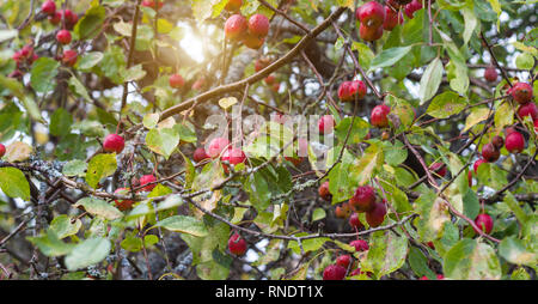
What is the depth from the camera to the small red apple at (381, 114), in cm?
108.2
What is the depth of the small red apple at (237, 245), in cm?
115.9
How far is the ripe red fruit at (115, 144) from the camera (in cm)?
113.6
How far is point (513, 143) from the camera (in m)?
1.185
